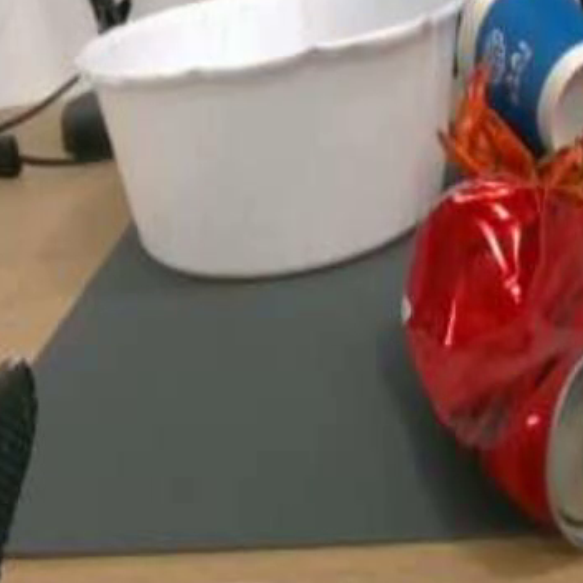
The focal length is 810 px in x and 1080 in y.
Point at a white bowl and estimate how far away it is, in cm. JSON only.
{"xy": [272, 115], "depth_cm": 38.1}
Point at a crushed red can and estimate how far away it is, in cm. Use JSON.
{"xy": [547, 408], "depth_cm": 22.3}
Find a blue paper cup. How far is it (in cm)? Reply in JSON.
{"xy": [558, 81], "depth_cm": 46.0}
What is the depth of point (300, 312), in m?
0.39
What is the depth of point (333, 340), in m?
0.36
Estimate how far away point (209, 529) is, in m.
0.27
